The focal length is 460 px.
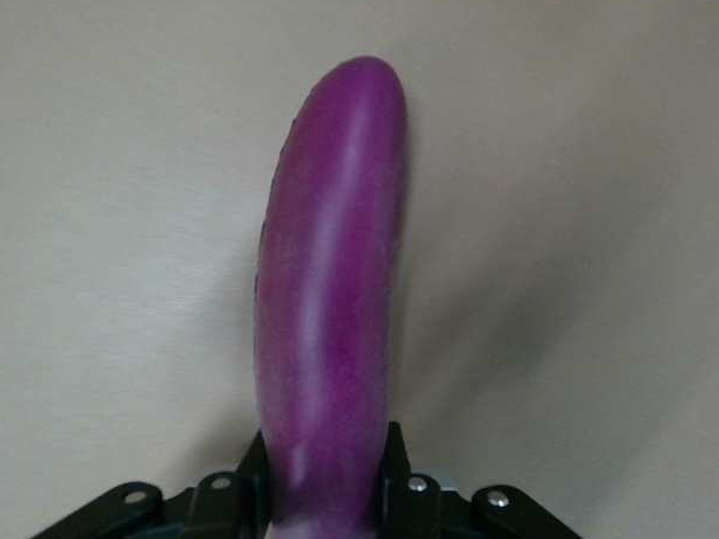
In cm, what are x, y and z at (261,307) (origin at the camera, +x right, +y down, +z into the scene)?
(-2.6, 1.0, 12.2)

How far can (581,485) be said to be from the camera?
16.7cm

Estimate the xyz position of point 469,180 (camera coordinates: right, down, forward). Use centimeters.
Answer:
(3.9, -3.1, 16.1)

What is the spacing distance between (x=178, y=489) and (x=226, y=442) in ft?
0.073

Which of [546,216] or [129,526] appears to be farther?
[546,216]

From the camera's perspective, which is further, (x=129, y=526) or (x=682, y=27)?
(x=682, y=27)

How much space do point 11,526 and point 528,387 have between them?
18.1 cm

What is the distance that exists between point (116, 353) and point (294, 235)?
83 mm

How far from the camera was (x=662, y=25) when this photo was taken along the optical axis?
167 millimetres

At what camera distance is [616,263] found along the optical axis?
16.7cm

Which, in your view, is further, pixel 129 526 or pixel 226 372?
pixel 226 372

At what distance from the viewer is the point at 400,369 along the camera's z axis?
15.9cm

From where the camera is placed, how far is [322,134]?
4.58 inches

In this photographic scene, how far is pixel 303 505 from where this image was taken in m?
0.119

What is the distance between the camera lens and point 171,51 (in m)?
0.152

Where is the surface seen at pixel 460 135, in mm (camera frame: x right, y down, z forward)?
(35, -47, 161)

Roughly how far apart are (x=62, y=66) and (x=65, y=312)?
0.260ft

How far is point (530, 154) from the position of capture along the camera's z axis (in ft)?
0.535

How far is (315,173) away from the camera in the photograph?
4.52 inches

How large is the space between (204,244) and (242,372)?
4.5 cm

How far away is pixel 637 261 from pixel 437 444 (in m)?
0.099
